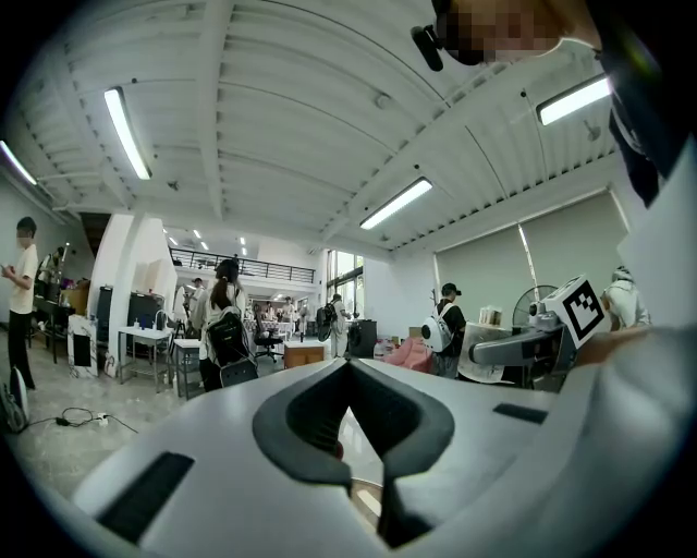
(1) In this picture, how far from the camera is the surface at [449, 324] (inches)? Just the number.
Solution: 73.4
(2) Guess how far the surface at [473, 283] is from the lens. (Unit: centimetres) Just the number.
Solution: 270.5
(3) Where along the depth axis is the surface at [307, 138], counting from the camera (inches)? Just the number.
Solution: 54.5
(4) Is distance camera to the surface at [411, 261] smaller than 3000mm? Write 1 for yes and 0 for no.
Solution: 0
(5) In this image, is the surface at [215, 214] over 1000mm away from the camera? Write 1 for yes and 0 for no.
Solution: 1
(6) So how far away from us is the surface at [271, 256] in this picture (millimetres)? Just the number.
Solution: 4691
